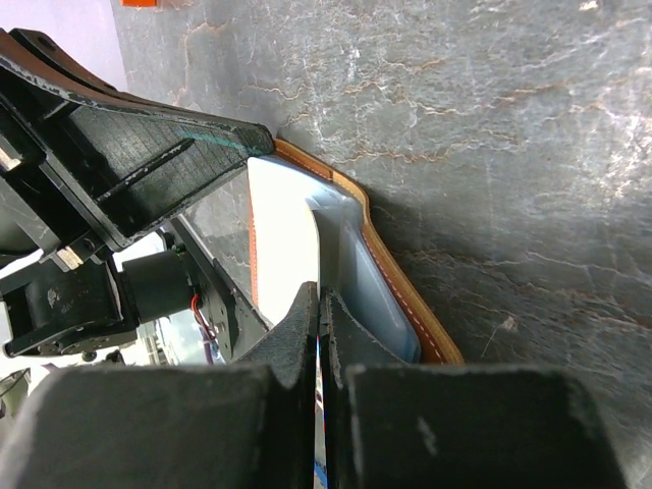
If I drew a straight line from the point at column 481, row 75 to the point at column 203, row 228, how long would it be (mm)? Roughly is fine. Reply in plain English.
Close to 304 millimeters.
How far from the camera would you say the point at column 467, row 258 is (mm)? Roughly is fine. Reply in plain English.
The depth is 114 millimeters.
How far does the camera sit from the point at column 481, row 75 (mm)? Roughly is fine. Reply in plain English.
Around 95 millimeters.
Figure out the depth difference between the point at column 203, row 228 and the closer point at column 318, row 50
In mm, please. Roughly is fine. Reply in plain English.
Roughly 213 millimeters farther from the camera.
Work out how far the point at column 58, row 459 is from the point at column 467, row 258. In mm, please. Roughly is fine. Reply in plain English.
My estimate is 104 millimeters.
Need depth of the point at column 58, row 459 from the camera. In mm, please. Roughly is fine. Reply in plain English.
Maybe 30 millimeters.
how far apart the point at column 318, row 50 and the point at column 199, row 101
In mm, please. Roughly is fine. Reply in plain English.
It comes to 158 millimeters.
